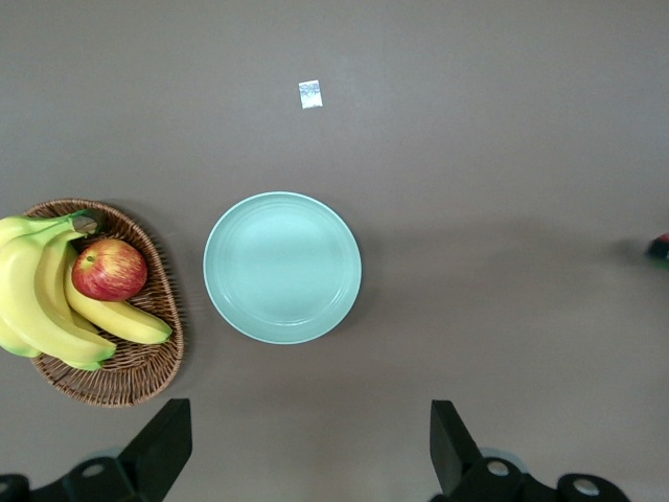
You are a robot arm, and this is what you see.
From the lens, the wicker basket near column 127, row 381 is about 0.55 m away.
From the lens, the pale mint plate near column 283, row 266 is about 0.53 m away.
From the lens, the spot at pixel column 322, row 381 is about 0.57 m away.
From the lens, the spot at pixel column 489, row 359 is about 0.56 m away.
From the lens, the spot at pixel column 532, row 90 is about 0.48 m away.
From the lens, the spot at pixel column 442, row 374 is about 0.57 m away.
